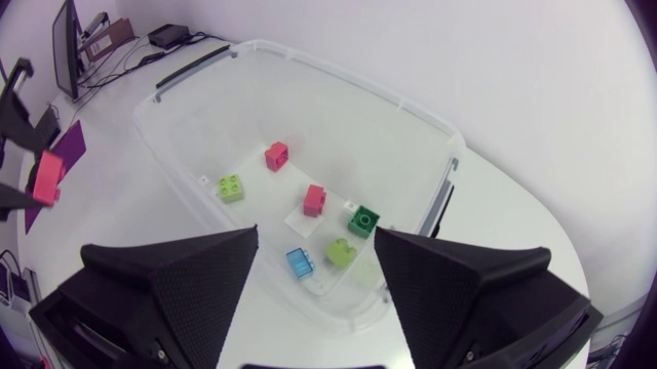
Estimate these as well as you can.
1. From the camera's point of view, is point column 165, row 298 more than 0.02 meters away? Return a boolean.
true
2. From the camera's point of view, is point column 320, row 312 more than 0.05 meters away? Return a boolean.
true
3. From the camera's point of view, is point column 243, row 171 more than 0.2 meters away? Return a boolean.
true
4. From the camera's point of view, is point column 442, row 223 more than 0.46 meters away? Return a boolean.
false
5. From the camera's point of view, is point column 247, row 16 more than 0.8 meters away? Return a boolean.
false
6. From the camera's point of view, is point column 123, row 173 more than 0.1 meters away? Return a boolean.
true
